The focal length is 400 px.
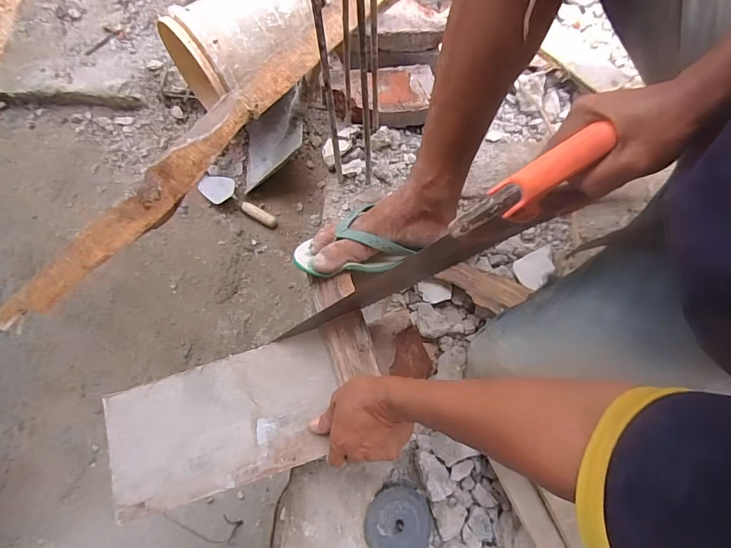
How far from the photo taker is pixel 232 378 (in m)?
0.506

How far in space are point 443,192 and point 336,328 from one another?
22.2 cm

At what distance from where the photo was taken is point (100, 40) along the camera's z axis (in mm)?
1226

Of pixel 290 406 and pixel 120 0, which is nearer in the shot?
pixel 290 406

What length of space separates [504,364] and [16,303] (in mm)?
548

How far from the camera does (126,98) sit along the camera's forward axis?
1.193 m

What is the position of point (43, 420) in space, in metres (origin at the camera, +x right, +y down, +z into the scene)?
(-0.758, 0.346, 0.949)

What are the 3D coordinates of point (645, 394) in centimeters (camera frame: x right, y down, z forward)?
(16.5, 7.1, 23.7)

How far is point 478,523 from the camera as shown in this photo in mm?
531

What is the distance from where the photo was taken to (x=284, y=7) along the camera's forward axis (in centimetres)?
98.9

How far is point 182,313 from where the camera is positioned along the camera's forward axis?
1067 millimetres

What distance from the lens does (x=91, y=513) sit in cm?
88.6

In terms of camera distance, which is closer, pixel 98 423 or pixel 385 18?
pixel 385 18

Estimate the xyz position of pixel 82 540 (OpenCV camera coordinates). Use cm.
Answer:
(-61.0, 57.4, 86.9)

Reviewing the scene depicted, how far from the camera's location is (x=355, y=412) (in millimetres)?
444

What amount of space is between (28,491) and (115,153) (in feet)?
2.939

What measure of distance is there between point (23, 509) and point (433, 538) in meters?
0.935

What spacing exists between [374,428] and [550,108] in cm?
60.9

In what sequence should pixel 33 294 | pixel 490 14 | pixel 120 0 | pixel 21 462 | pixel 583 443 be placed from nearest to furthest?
pixel 583 443 < pixel 490 14 < pixel 33 294 < pixel 21 462 < pixel 120 0

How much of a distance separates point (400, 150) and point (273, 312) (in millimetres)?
593

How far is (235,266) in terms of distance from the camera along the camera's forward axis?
3.658 ft

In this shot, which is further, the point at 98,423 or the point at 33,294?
the point at 98,423

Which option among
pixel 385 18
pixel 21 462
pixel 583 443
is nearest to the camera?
pixel 583 443
